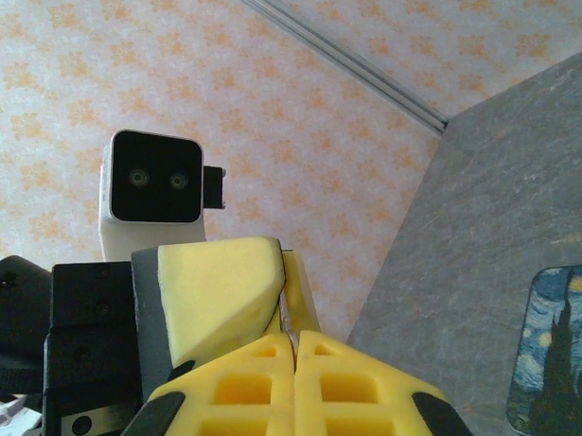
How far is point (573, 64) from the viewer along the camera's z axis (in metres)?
0.517

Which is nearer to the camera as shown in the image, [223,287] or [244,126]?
[223,287]

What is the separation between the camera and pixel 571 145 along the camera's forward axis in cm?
44.3

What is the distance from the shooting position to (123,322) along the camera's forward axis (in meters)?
0.145

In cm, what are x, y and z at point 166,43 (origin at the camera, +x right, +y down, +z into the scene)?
(-25.5, -35.6, 74.9)

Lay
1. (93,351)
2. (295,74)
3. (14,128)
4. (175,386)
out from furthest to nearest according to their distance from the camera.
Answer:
(295,74) → (14,128) → (93,351) → (175,386)

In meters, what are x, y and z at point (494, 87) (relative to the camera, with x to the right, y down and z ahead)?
(0.384, -0.247, 0.681)

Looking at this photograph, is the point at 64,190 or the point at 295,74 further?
the point at 295,74

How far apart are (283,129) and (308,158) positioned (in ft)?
0.268

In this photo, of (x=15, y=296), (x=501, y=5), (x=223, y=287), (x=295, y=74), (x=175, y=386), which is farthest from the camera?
(x=295, y=74)

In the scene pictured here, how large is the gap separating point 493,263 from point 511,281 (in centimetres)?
4.4

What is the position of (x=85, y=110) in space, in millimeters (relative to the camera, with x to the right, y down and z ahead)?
(-393, -207, 706)

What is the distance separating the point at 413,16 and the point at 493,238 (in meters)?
0.423

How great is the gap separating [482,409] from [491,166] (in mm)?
359

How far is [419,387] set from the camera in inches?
2.59

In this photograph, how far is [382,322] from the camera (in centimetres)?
62.6

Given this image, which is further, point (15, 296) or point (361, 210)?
point (361, 210)

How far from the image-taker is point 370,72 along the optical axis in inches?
32.29

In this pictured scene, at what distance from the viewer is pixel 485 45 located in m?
0.618

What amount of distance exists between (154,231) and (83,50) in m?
0.720

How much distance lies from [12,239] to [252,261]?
2.460 ft

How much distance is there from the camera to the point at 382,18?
0.685m

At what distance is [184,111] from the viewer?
0.747 m
